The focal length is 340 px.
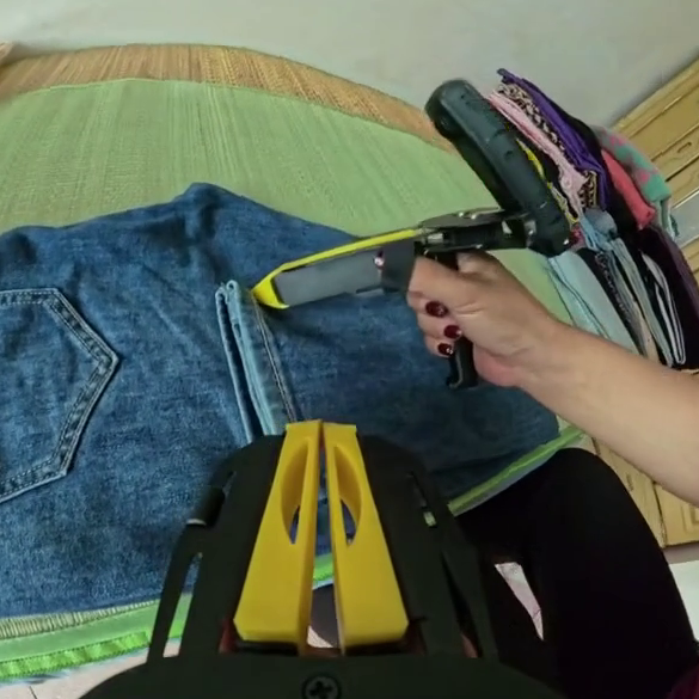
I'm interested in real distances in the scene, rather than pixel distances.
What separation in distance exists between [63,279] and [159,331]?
0.534 ft

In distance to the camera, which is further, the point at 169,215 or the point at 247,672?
the point at 169,215

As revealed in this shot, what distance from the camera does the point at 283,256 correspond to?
570 mm

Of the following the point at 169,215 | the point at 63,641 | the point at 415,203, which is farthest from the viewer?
the point at 415,203

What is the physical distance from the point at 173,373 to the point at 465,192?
1210mm

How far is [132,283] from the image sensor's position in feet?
1.35

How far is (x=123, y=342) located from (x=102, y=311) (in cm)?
5.9

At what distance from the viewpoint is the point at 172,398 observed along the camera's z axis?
1.177 ft

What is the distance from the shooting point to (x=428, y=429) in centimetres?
44.9

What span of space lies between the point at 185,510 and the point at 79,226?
41.6cm

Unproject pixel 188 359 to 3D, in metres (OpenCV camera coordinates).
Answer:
(-0.200, 0.005, 0.394)

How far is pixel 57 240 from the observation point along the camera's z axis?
1.166ft

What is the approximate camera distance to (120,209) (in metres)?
0.49

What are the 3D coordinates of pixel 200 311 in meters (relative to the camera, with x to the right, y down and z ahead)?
(-0.201, -0.060, 0.440)

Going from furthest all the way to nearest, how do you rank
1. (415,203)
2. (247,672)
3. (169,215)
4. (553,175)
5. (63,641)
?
(553,175) → (415,203) → (169,215) → (63,641) → (247,672)

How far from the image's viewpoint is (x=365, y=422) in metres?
0.40

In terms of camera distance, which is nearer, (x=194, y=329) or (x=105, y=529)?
(x=105, y=529)

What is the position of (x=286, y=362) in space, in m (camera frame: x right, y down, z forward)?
(-0.071, 0.013, 0.376)

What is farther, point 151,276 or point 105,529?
point 151,276

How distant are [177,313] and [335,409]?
24.8cm

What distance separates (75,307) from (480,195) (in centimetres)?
139.3

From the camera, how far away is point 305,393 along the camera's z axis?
370 mm

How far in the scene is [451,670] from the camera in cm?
3.9
